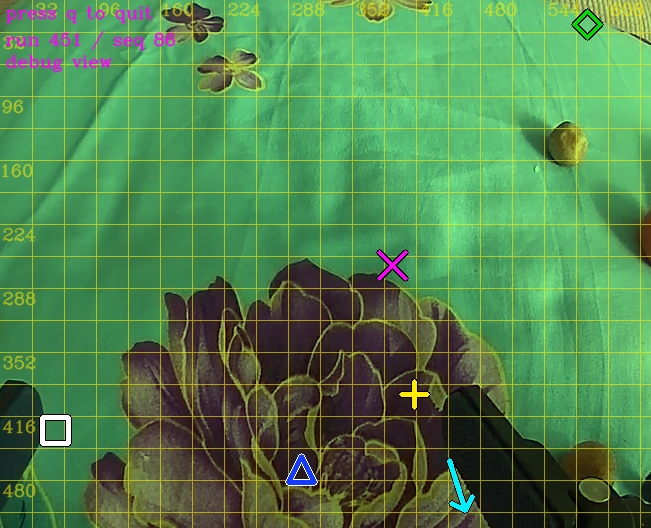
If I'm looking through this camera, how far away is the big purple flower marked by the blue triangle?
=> Around 165 millimeters.
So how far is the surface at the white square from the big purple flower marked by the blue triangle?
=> Looks like 97 millimeters.
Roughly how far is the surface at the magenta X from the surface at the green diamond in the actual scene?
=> Estimated: 305 millimeters.
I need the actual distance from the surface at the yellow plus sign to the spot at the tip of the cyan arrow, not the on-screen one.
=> Just about 52 millimeters.
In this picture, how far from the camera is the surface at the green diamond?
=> About 329 millimeters.
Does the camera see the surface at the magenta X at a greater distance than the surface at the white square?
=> Yes
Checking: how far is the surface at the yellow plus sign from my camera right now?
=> Around 185 millimeters.
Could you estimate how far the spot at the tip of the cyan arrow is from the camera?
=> It's roughly 162 millimeters from the lens.
